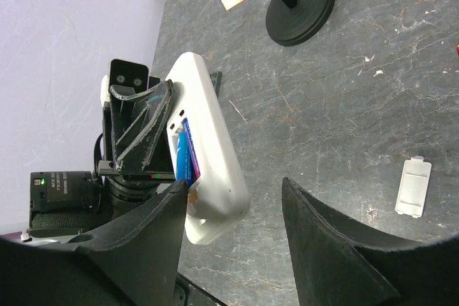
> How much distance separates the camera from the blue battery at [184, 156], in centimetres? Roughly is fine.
From the lens, the blue battery at [184, 156] is about 16 cm away.
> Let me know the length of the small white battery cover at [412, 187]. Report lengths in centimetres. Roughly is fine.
The maximum extent of the small white battery cover at [412, 187] is roughly 6 cm.
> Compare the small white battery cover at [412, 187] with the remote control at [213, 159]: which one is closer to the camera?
When the small white battery cover at [412, 187] and the remote control at [213, 159] are compared by distance to the camera, the closer is the remote control.
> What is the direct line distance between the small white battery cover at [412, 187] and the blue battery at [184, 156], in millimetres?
Taking depth into account, the small white battery cover at [412, 187] and the blue battery at [184, 156] are 242 mm apart.
